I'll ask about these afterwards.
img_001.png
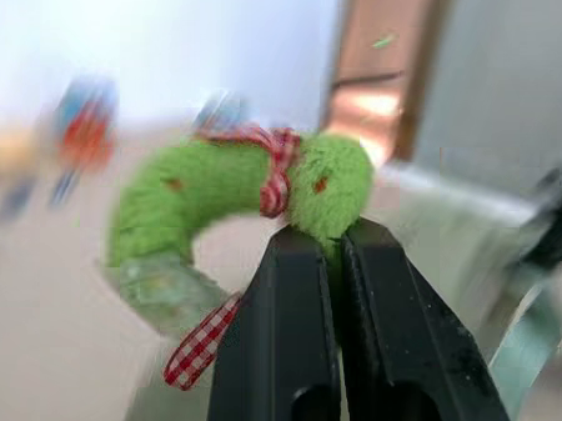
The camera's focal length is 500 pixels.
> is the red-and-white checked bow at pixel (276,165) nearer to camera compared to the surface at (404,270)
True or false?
false
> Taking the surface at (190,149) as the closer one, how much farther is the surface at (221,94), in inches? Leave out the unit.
32.3
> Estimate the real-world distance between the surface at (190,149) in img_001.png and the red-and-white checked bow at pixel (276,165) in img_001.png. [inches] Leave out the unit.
0.9
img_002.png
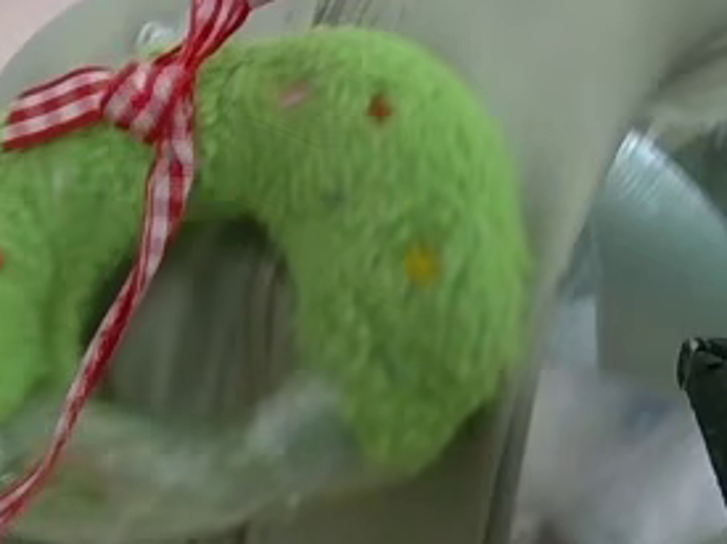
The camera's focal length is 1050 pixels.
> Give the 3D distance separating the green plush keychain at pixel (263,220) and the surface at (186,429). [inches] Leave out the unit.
1.0
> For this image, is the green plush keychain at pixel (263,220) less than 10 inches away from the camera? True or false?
true
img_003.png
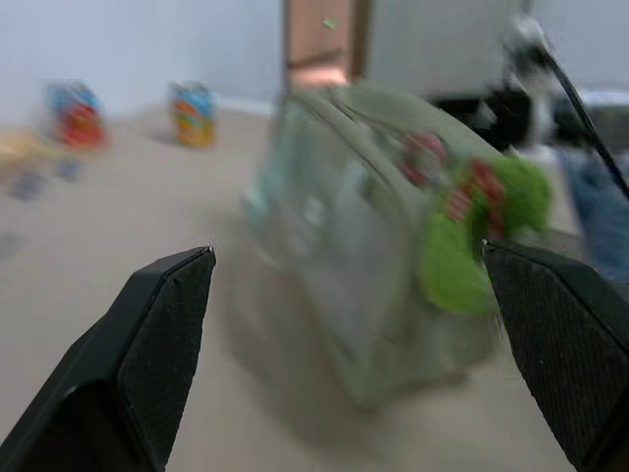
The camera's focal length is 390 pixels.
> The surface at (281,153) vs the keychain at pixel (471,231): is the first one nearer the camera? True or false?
false
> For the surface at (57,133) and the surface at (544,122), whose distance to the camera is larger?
surface at (57,133)
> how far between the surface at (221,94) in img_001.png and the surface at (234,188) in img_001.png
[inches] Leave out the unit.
33.7
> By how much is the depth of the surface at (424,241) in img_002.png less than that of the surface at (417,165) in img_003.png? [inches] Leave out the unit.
3.1
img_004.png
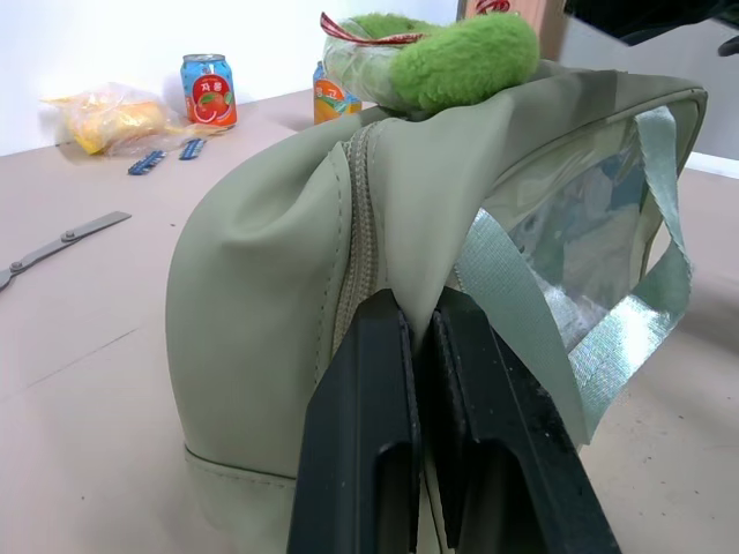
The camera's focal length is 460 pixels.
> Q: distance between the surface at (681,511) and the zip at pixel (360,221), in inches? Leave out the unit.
7.5
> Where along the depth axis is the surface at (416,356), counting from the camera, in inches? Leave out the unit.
3.3
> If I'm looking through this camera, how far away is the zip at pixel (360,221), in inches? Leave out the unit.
4.1
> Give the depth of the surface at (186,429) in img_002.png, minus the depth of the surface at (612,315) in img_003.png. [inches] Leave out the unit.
2.3
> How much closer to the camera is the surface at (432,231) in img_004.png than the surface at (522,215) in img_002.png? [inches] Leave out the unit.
1.0
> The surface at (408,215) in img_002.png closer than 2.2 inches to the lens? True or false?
false
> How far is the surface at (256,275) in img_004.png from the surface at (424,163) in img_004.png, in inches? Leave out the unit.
1.8
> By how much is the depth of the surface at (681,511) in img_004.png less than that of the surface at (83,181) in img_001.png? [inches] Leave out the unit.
16.9
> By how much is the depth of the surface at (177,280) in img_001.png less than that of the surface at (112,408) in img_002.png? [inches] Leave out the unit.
0.9
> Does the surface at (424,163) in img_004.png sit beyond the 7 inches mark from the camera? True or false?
false
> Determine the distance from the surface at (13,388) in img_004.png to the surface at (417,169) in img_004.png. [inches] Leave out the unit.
9.4
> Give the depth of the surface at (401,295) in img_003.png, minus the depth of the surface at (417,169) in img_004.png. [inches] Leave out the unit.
3.4
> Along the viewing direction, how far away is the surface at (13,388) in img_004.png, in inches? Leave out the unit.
8.8
